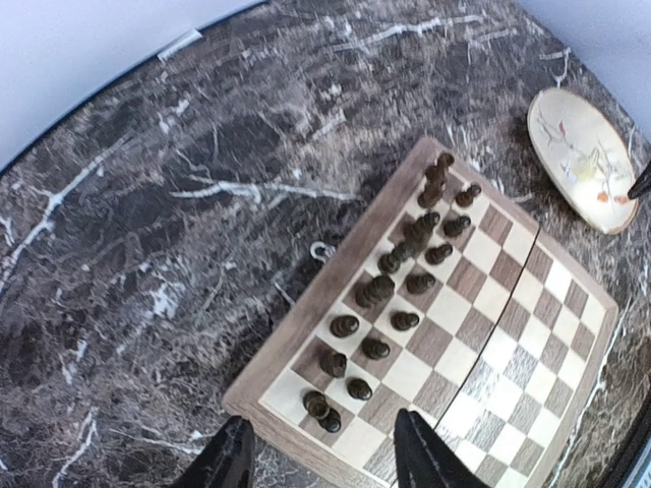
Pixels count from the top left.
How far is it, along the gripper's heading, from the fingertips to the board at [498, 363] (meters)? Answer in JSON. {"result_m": 0.127}
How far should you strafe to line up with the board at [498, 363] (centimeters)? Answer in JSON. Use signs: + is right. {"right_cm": 14.6}
